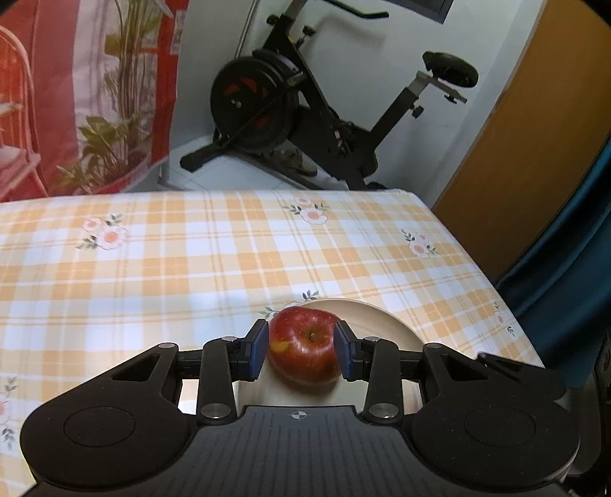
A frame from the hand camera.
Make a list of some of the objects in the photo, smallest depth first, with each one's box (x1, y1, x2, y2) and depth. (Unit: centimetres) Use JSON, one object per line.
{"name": "beige plate", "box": [235, 299, 423, 413], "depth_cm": 27.3}
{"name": "black exercise bike", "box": [181, 0, 478, 190], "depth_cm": 102.9}

